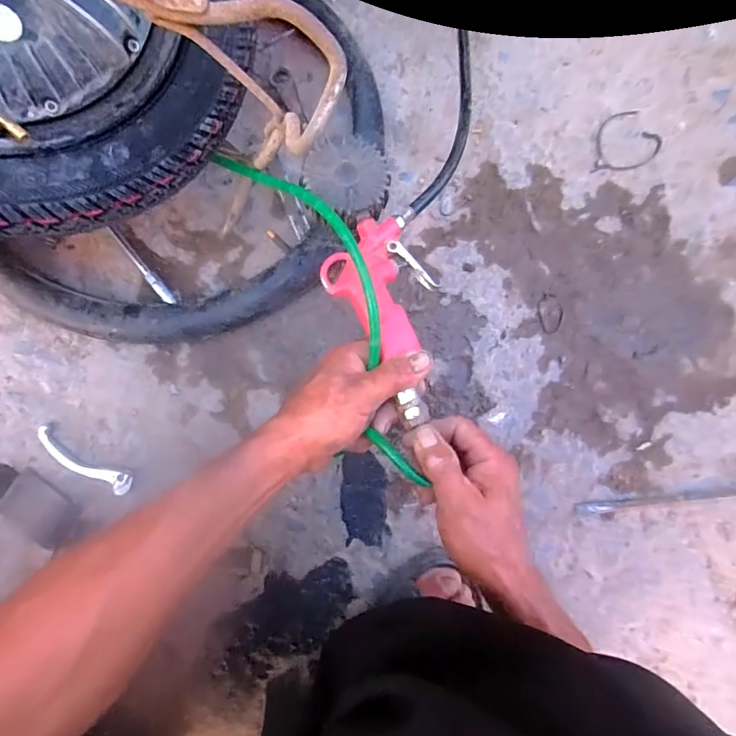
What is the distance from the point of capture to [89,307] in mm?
459

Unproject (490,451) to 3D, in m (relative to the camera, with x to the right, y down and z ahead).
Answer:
(0.089, 0.061, 0.321)

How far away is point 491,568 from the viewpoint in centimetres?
29.7

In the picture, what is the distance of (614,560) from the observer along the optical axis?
50.8 cm

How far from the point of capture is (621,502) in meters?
0.505

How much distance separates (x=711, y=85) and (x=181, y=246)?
0.613m

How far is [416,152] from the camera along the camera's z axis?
0.494 meters

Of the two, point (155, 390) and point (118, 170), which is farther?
point (155, 390)

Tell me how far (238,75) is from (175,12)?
0.159 ft

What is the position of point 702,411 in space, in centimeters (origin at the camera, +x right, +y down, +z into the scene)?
(38.3, 4.9, 50.7)

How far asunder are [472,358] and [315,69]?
35.9 cm

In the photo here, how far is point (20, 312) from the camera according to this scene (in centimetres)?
48.2

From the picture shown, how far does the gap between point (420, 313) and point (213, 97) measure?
0.275 m

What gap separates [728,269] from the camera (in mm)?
502

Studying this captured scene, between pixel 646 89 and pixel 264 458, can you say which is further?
pixel 646 89

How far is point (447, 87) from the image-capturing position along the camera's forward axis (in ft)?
1.587

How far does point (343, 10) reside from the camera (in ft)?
1.551

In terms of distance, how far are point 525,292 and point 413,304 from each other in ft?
0.420

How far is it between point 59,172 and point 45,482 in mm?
364

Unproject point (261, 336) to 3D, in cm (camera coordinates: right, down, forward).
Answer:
(-11.9, -3.5, 49.3)
